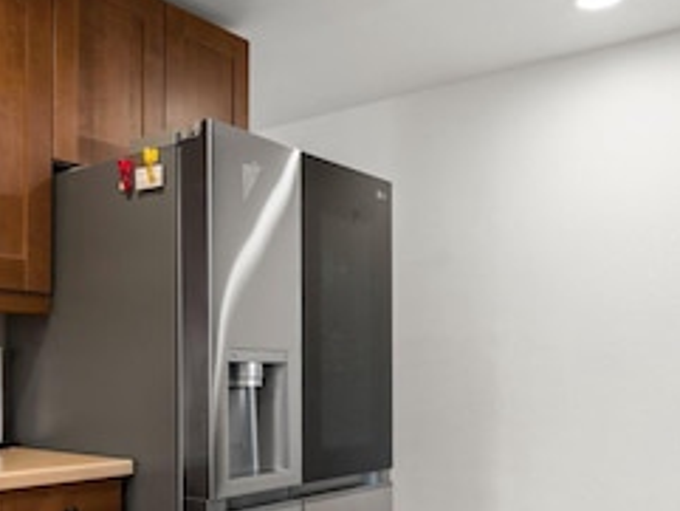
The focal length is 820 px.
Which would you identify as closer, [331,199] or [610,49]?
[331,199]

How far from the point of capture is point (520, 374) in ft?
12.2

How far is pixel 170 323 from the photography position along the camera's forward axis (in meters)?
2.07

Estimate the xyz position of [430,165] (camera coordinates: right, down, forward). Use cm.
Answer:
(38, -40, 403)

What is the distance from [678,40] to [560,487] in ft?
5.87

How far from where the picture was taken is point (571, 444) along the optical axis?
141 inches

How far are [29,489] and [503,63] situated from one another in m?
2.76

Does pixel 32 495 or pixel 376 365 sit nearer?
pixel 32 495

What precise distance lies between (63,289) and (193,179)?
0.55 metres

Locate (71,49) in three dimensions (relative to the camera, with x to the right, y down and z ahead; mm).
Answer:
(-829, -628, 2490)

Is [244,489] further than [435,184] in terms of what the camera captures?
No

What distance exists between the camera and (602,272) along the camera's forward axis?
360 centimetres

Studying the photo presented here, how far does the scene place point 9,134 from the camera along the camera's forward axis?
7.42 ft

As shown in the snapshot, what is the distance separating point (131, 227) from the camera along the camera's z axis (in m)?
2.20

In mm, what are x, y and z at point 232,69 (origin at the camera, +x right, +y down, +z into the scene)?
(-427, -692, 3183)

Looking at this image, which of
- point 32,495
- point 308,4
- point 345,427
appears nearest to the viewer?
point 32,495

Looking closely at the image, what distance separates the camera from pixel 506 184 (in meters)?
3.84

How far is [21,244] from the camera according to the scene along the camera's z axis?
7.41 ft

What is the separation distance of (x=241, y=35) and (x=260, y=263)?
4.45ft

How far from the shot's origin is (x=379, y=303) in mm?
2837

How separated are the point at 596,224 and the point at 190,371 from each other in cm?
214

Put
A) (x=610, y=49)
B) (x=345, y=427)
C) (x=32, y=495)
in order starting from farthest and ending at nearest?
(x=610, y=49), (x=345, y=427), (x=32, y=495)

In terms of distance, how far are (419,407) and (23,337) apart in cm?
205
